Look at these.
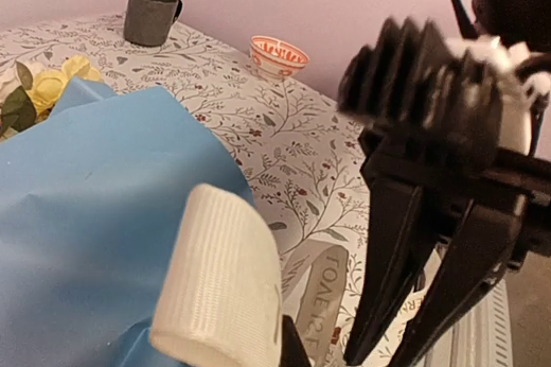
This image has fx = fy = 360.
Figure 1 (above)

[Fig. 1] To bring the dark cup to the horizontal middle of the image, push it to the right.
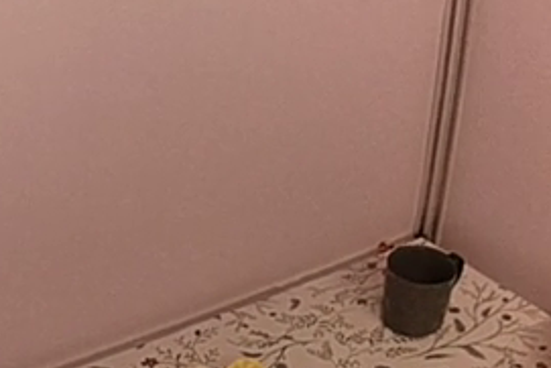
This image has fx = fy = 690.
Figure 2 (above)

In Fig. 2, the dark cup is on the right.
